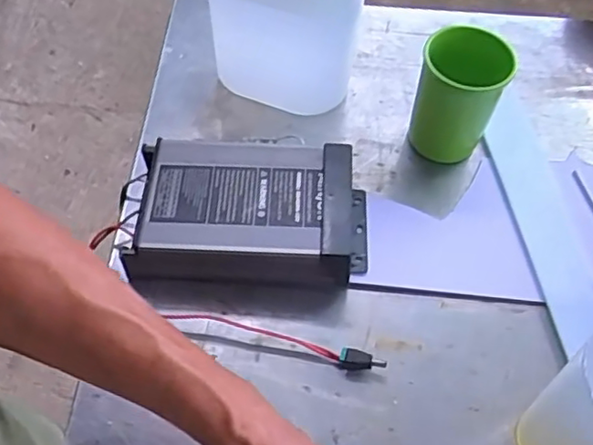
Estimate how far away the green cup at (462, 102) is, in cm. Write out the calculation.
Endpoints: (486, 29), (419, 155)
Actual size ≈ 12.6 cm
Size in the image = √((486 - 419)² + (155 - 29)²) = 143 px
Focal length ≈ 630 px
Depth = focal length × actual size / size in the image = 630 × 12.6 / 143 = 55.5 cm
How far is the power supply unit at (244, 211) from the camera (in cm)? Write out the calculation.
Endpoints: (119, 250), (367, 258)
Actual size ≈ 20.2 cm
Size in the image = √((367 - 119)² + (258 - 250)²) = 248 px
Depth = focal length × actual size / size in the image = 630 × 20.2 / 248 = 51.3 cm
